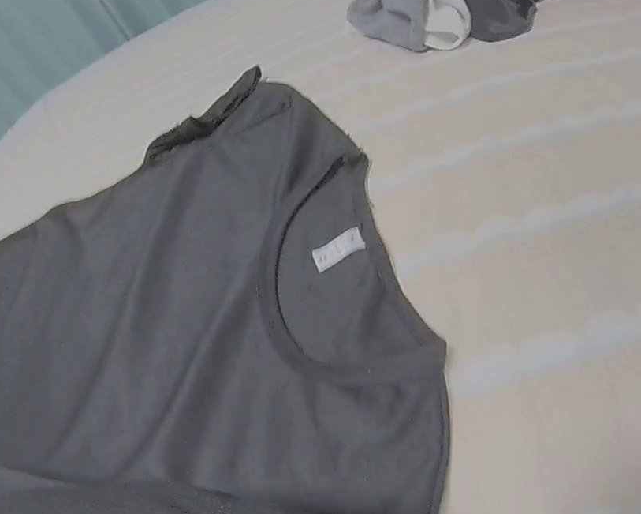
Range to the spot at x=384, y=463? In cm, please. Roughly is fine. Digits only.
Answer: 16
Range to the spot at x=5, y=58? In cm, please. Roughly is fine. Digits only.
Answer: 146
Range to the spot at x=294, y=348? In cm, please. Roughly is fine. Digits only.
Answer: 21
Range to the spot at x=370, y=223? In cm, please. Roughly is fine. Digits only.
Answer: 26
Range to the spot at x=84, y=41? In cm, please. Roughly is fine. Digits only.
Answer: 149
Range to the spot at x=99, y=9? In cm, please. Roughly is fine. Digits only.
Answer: 141
